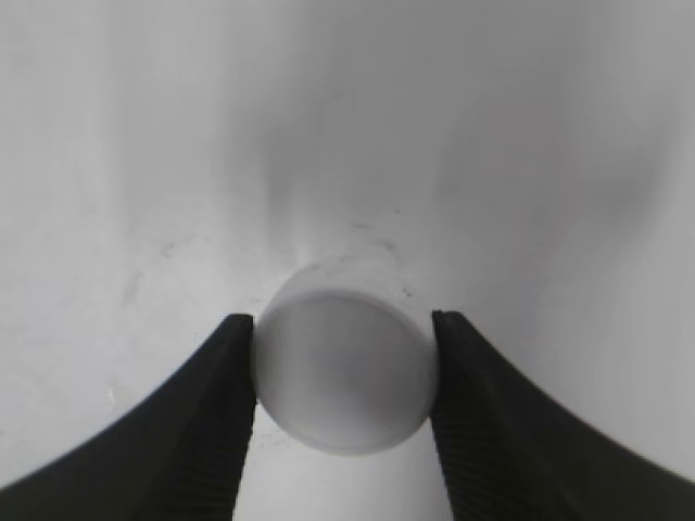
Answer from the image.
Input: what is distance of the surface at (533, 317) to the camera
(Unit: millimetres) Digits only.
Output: 156
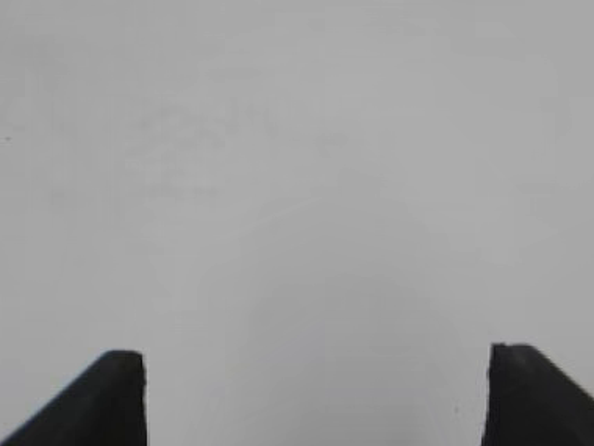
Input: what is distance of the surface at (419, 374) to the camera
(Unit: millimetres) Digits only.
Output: 383
